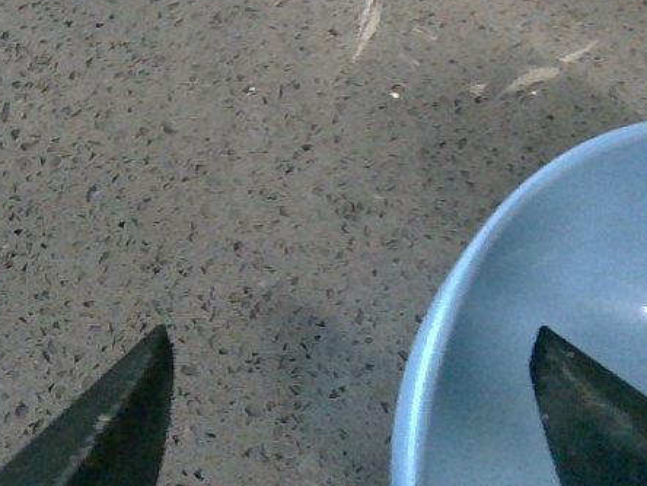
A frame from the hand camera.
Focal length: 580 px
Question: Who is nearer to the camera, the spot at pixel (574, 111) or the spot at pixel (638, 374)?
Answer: The spot at pixel (638, 374), by the look of it.

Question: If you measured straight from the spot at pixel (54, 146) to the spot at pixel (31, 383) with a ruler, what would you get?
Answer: Approximately 2.3 inches.

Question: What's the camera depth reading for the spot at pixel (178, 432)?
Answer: Its depth is about 5.1 inches.

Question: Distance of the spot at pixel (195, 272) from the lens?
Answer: Estimated at 5.5 inches.

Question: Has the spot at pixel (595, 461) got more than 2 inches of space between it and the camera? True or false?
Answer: true

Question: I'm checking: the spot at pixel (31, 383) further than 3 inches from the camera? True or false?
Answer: true

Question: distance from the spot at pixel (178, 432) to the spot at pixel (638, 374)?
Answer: About 4.5 inches.

